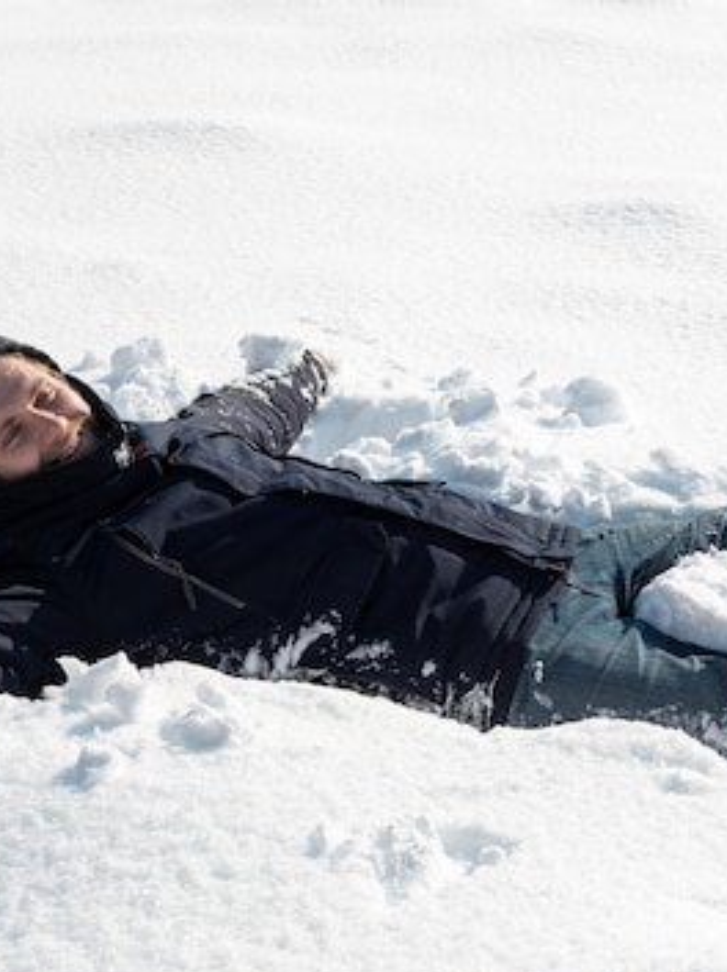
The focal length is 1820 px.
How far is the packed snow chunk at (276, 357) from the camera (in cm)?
302.7
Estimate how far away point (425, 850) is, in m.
1.705
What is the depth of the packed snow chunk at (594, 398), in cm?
299.4
